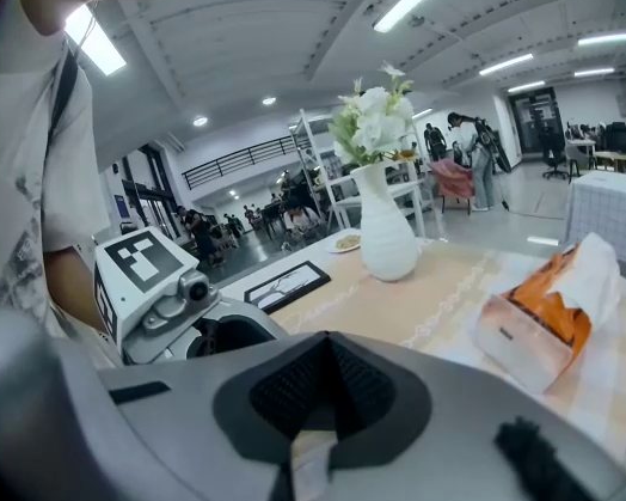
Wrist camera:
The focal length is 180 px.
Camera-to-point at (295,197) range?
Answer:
roughly 2.80m
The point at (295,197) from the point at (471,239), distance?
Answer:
roughly 2.49m
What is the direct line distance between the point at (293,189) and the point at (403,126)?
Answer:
roughly 2.77m
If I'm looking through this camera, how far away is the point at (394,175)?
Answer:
roughly 2.76m
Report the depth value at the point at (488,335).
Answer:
roughly 0.11m
